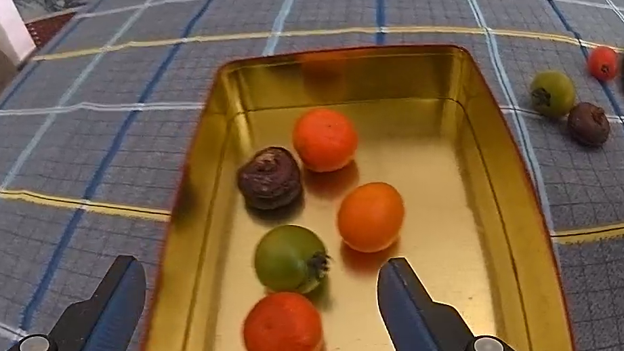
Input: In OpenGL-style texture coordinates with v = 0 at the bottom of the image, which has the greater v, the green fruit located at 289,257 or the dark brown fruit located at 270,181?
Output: The dark brown fruit.
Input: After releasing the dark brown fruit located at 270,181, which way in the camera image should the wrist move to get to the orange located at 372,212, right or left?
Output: Right.
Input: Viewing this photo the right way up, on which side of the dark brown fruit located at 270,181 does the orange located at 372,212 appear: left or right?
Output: Right.
